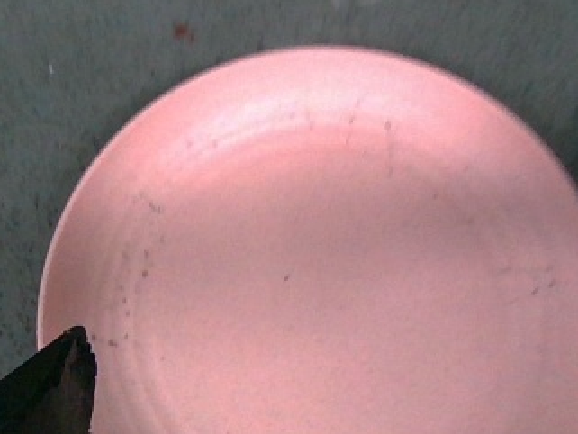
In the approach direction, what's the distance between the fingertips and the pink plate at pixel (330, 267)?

18 cm

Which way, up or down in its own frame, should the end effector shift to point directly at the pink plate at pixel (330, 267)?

down

